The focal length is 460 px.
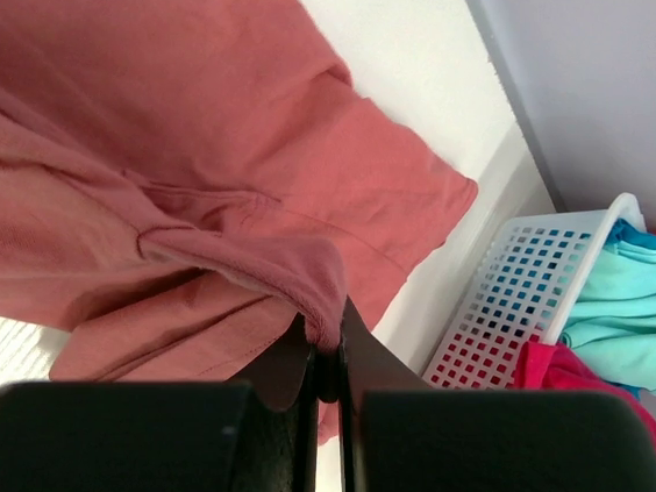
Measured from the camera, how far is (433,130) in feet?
1.156

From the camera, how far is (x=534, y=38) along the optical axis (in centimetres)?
37.3

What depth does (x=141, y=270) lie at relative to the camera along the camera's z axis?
0.585ft

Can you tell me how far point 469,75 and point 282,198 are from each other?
20.5 centimetres

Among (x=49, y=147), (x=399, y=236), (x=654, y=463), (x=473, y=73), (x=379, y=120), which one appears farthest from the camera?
(x=473, y=73)

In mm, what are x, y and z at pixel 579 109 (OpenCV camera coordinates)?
(231, -125, 411)

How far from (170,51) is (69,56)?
1.66 inches

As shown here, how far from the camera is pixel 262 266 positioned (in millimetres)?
118

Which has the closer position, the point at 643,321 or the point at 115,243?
the point at 115,243

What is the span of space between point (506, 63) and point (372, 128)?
0.669 feet

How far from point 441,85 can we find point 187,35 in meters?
0.205

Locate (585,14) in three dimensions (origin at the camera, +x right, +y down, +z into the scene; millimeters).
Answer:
(189, -170, 327)

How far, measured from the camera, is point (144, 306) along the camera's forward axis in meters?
0.185

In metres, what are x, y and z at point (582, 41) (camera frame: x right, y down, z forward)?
(0.198, -0.160, 0.348)

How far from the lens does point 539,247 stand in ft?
1.262

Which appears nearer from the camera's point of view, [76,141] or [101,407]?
[101,407]

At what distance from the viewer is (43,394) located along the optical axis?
3.4 cm

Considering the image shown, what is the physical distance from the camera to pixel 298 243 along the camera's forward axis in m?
0.137

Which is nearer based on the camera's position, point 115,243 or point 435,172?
point 115,243

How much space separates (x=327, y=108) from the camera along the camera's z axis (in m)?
0.268

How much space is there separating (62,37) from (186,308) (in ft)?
0.382

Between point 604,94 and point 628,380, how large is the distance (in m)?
0.264

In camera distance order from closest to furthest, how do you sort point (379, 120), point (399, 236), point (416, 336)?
point (379, 120) < point (399, 236) < point (416, 336)
